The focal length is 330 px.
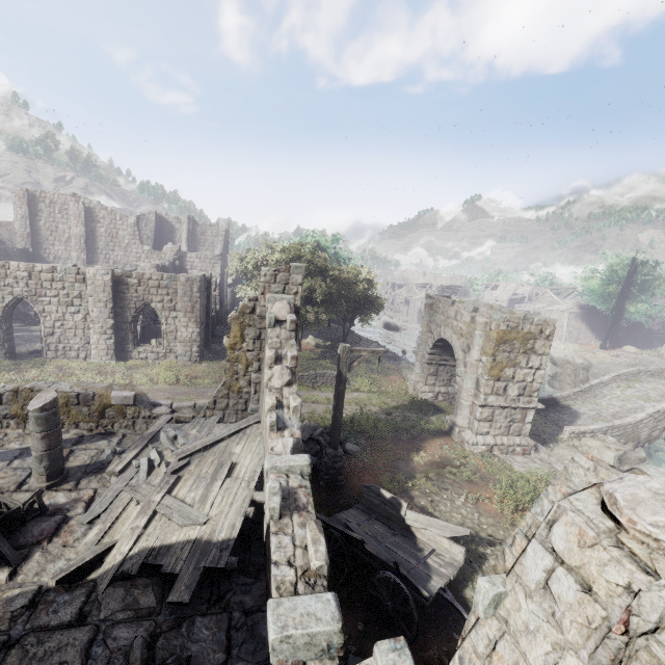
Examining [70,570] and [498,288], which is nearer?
[70,570]

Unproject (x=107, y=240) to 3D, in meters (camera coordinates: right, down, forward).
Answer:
(-24.99, -10.22, 36.94)

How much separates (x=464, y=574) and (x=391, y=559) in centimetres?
224

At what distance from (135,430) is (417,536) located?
29.3 ft

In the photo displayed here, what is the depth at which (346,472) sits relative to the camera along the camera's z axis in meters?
11.9

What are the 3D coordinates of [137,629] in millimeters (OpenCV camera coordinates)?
(-3060, 4660, 5223)

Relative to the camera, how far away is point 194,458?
852cm

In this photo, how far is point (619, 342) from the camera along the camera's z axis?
49.1m

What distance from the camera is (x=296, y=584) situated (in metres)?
4.24

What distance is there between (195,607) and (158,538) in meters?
1.57

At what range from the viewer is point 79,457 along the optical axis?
911 centimetres

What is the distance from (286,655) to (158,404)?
9.26 metres

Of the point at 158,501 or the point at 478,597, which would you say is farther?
the point at 158,501

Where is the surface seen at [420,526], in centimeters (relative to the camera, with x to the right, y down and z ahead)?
(212, 467, 802)

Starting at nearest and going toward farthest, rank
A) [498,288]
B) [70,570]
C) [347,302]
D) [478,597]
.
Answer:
[478,597]
[70,570]
[347,302]
[498,288]

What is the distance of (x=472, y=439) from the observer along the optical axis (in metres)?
14.2

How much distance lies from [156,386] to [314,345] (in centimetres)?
1551

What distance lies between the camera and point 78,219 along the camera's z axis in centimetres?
3553

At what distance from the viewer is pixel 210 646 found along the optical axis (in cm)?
509

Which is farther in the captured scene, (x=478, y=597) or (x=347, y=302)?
(x=347, y=302)

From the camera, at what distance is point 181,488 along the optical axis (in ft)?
25.2

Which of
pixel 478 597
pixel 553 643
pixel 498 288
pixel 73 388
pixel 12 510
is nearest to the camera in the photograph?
pixel 553 643

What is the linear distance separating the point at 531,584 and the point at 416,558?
6.51 meters
